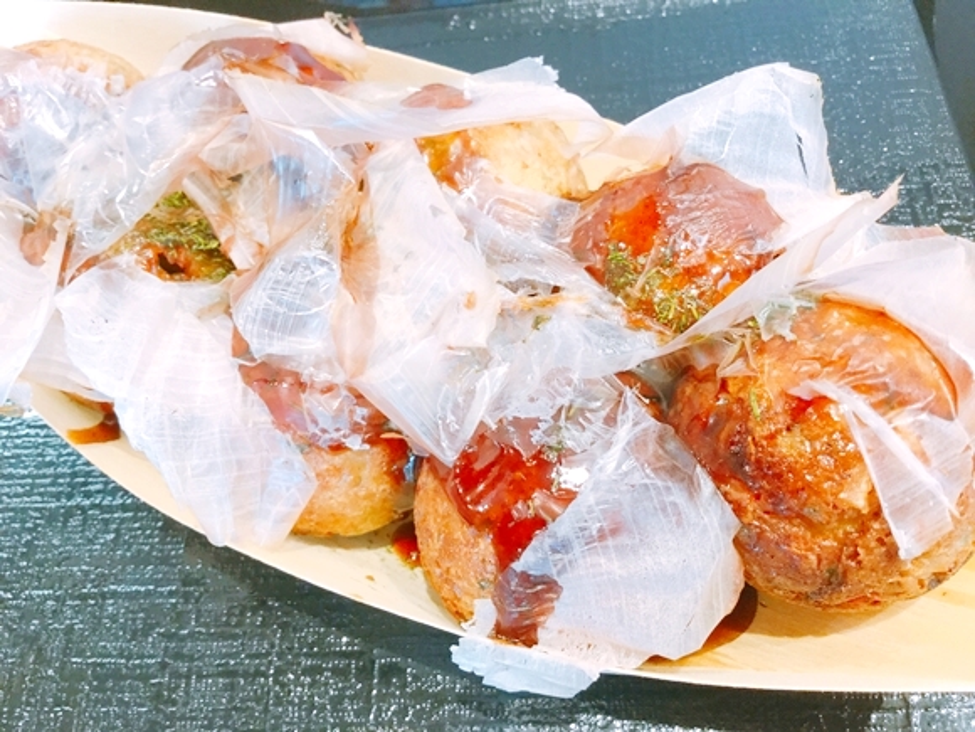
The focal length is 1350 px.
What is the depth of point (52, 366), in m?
0.243
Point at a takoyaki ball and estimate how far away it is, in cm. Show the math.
Pixel: (674, 241)
Opposite edges: (577, 258), (780, 222)
Apparent size = sqrt((780 - 577)**2 + (258 - 222)**2) = 206 px
Actual size ~ 3.3 cm
Distance from the camera = focal length * actual size / apparent size = 1350 * 3.3 / 206 = 21.6 cm
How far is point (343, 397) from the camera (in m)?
0.226
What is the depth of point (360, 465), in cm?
23.0
